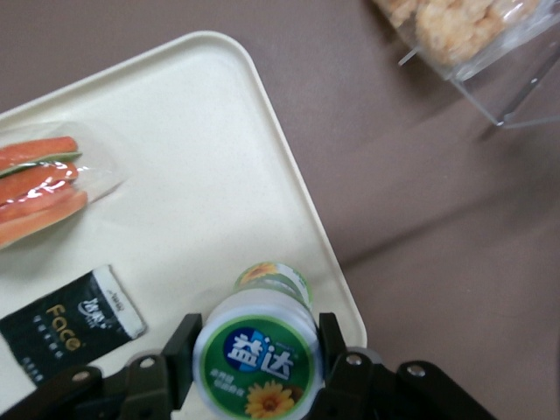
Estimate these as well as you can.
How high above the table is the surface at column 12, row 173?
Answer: 4.8 cm
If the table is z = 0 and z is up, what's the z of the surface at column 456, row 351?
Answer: 0.0 cm
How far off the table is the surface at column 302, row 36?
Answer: 0.0 cm
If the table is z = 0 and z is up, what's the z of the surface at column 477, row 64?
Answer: 5.4 cm
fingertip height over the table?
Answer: 9.6 cm
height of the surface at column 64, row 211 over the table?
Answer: 2.6 cm
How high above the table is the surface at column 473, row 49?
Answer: 5.6 cm
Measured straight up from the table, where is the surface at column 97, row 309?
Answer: 3.0 cm
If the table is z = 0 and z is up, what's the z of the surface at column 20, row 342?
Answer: 3.1 cm
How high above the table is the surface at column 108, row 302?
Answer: 2.8 cm
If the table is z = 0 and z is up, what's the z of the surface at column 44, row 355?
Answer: 3.1 cm
